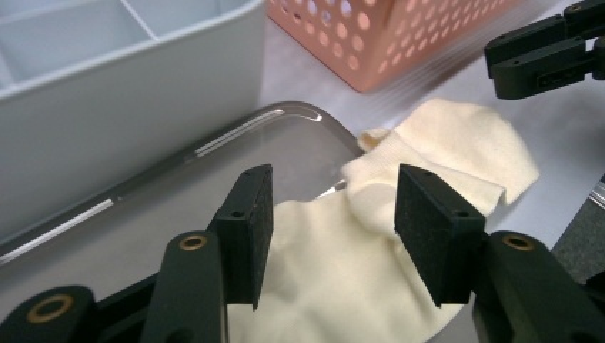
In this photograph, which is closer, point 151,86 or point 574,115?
point 151,86

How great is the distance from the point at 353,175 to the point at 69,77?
0.130 m

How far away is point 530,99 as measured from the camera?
240 mm

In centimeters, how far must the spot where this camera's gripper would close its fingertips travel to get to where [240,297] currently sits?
5.2

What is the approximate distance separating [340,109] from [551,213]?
146 mm

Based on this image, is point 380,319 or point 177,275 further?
point 380,319

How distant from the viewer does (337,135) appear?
20.2 cm

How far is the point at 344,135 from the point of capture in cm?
20.2

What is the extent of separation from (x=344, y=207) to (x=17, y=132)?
14.0 cm

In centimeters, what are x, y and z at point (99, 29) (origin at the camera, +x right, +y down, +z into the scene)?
(-11.5, -8.0, 17.3)

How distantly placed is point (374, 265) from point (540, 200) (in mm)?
124

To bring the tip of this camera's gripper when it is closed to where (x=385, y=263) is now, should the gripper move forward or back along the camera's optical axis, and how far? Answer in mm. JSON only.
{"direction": "forward", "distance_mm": 38}

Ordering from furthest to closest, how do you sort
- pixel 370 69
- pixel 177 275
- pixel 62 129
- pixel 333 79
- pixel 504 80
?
pixel 333 79 → pixel 370 69 → pixel 504 80 → pixel 62 129 → pixel 177 275

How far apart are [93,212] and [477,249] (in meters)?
0.172

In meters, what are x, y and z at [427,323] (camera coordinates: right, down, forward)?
(0.057, 0.069, 0.140)

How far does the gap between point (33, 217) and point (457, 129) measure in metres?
0.231

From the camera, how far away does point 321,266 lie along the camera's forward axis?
14.7 centimetres

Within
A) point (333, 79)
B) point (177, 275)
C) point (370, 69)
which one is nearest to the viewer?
point (177, 275)

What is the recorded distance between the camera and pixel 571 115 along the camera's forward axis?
0.235 m

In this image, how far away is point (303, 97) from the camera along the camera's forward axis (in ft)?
0.715

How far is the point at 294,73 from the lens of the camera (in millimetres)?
230

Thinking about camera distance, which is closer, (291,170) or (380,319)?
(380,319)

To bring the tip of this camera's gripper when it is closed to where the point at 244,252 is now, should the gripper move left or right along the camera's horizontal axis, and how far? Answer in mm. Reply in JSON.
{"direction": "left", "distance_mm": 23}

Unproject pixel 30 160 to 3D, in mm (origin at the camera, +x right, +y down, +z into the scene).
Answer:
(-107, -4, 121)

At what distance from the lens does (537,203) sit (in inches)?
7.50

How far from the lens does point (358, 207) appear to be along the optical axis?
156 millimetres

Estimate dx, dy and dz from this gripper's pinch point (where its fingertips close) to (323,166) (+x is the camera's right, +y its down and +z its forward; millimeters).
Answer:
(3, -11, 75)
